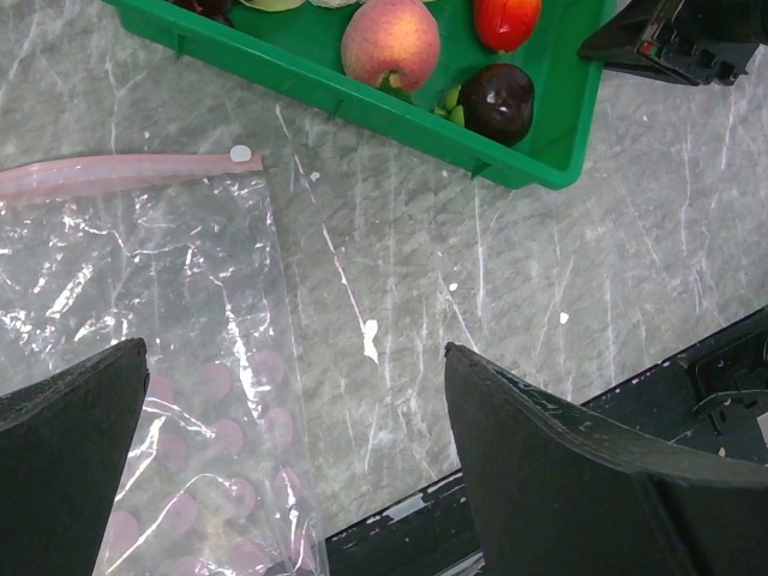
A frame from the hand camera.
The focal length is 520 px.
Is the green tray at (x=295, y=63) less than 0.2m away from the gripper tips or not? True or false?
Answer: False.
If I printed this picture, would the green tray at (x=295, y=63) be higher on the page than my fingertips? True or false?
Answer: True.
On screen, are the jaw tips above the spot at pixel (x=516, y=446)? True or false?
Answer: True.
